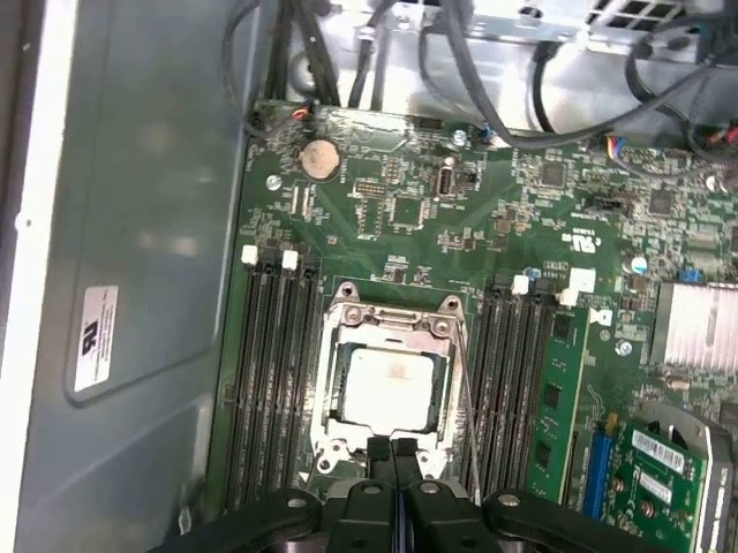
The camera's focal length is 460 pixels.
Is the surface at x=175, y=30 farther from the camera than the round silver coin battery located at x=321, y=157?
no
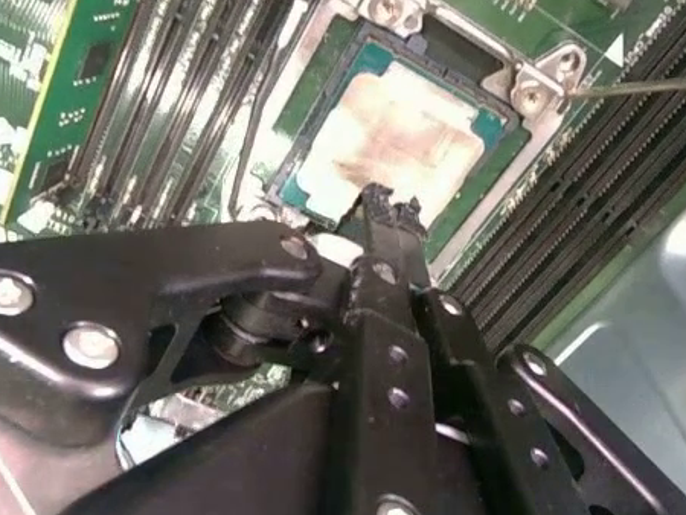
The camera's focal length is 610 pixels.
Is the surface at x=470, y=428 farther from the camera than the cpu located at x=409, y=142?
no
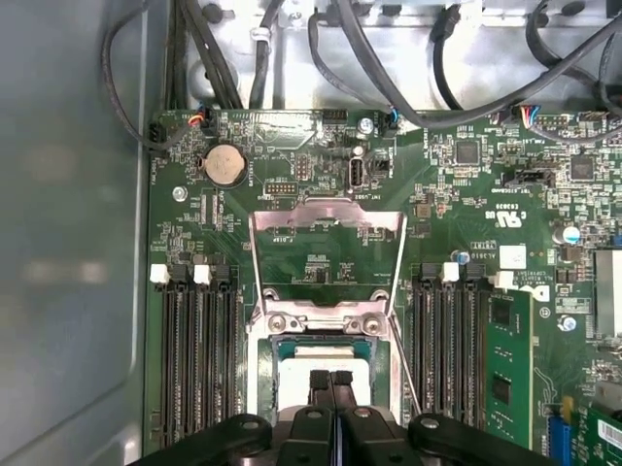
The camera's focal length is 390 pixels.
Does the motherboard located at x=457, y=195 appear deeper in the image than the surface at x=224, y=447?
yes
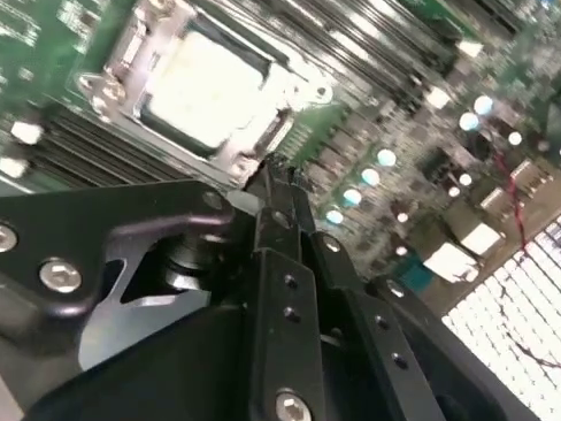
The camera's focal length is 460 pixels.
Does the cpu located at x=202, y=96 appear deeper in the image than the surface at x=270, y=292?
yes
